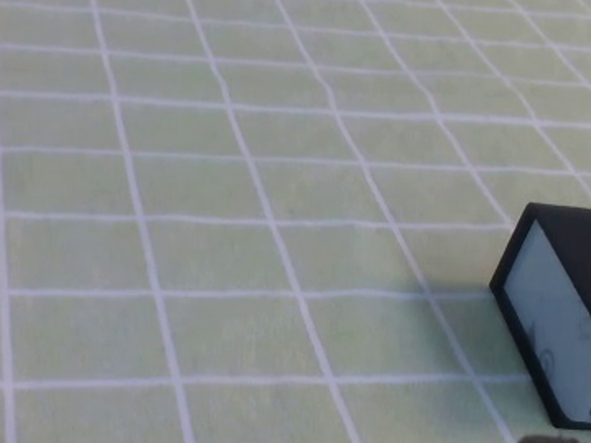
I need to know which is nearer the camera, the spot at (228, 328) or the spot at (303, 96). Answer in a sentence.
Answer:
For the spot at (228, 328) versus the spot at (303, 96), closer to the camera is the spot at (228, 328).
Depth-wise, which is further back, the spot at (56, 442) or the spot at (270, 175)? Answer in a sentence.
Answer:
Between the spot at (56, 442) and the spot at (270, 175), the one lying at greater depth is the spot at (270, 175).
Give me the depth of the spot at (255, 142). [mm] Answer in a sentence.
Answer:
The z-distance from the camera to the spot at (255, 142) is 400 mm.
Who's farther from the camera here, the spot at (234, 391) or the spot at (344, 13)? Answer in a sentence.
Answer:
Between the spot at (234, 391) and the spot at (344, 13), the greater distance from the camera belongs to the spot at (344, 13).
